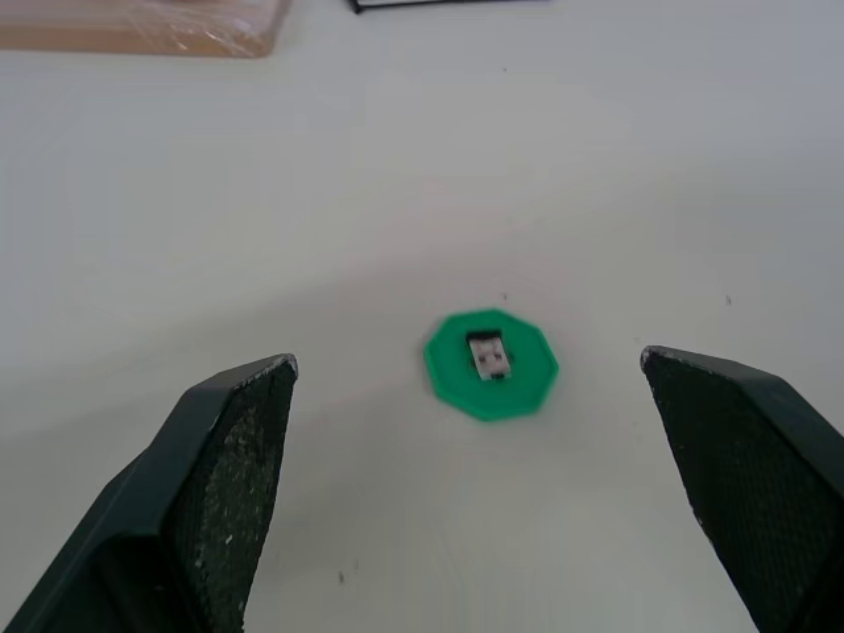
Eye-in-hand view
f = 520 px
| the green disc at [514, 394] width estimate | 4.7 centimeters |
